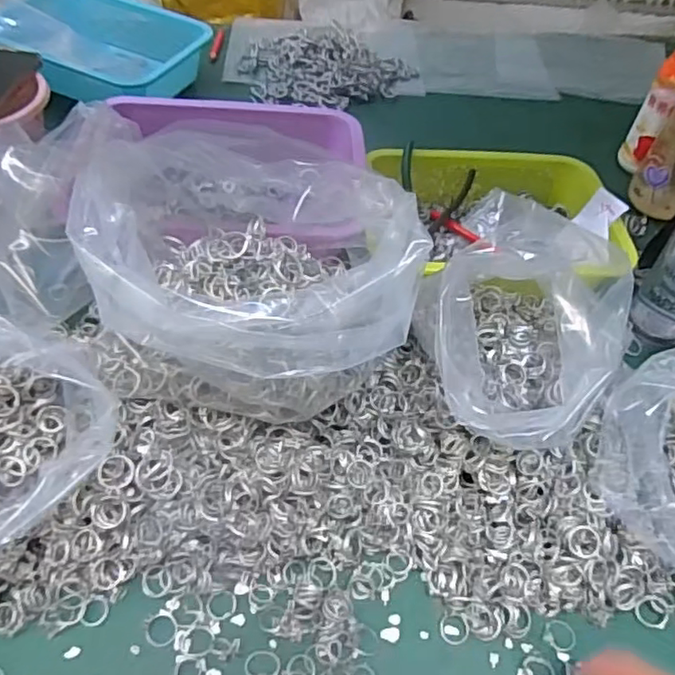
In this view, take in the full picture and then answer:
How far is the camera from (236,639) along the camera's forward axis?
1.395ft

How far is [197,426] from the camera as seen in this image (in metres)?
0.441

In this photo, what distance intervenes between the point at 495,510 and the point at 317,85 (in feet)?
2.141

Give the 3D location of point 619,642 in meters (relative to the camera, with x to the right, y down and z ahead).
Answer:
(0.201, 0.218, 0.446)

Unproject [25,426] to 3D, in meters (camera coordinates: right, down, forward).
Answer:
(-0.205, 0.058, 0.409)

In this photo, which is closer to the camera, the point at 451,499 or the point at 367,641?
the point at 367,641

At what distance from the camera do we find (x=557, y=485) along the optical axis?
0.474m

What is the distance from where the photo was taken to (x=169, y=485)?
1.434 ft

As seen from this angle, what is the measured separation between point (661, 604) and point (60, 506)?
433 mm

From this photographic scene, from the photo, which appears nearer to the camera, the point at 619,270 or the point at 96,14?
the point at 619,270

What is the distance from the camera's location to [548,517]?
46.4cm

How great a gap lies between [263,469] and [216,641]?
119 mm

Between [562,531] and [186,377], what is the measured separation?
289 mm

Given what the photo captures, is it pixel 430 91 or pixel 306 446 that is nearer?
pixel 306 446

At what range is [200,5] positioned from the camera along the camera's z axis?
1.413 m

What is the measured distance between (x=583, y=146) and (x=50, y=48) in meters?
0.698

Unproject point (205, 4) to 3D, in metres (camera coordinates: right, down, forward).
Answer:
(-0.299, -0.756, 1.417)

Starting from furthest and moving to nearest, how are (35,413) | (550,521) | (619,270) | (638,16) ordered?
(638,16)
(619,270)
(550,521)
(35,413)

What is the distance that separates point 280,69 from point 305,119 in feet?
0.792

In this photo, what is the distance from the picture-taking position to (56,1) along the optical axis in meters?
0.862

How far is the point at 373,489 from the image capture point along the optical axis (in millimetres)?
479

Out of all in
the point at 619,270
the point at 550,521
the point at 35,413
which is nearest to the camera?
the point at 35,413

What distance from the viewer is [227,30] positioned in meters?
0.976
